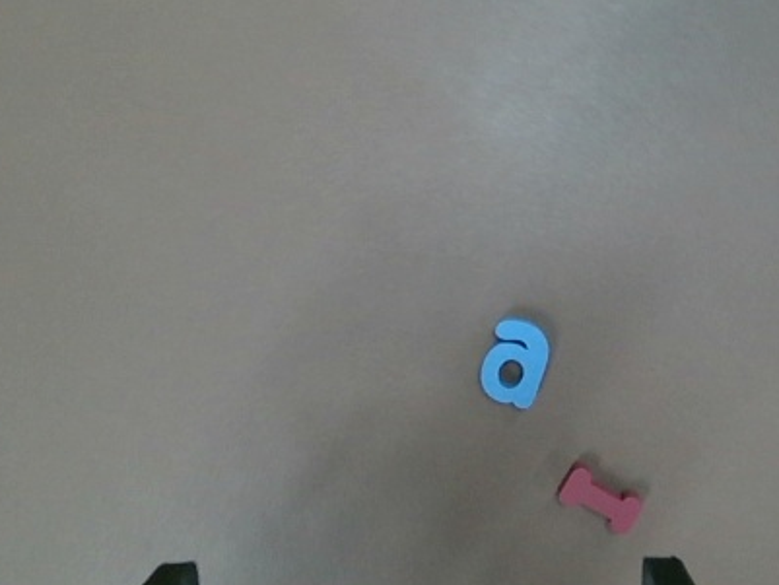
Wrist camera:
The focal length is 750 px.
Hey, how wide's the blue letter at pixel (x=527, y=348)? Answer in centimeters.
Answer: The blue letter at pixel (x=527, y=348): about 2.4cm.
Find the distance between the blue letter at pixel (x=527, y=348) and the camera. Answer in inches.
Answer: The depth is 11.7in.
